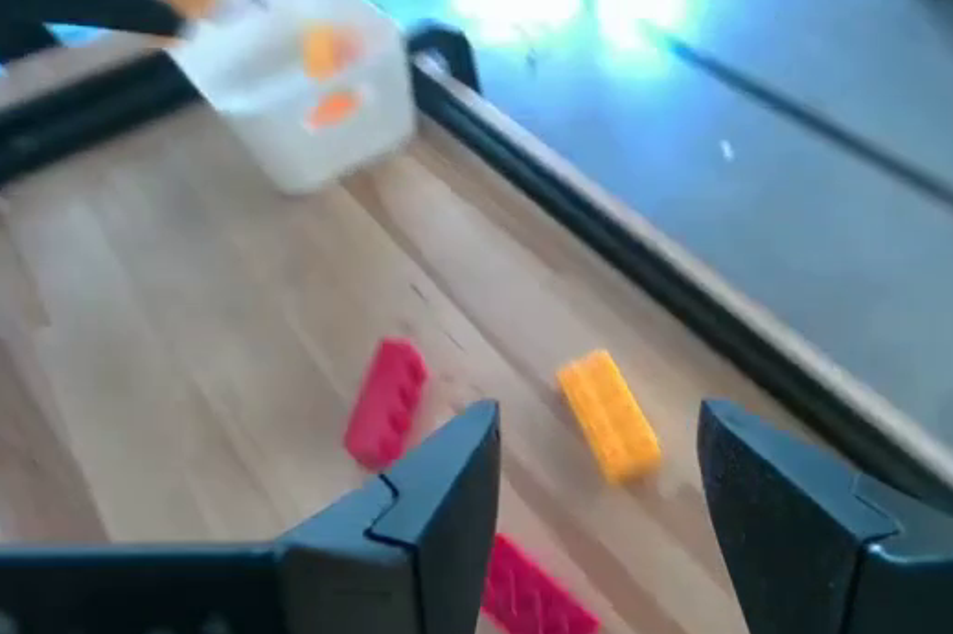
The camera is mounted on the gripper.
How much jaw opening does the red block at <398, 373> require?
A) 3.1 centimeters
B) 2.1 centimeters
-> A
What is the longest measurement of the red block at <398, 373>?
A) 6.8 centimeters
B) 35.3 centimeters
C) 20.4 centimeters
D) 11.8 centimeters
-> A
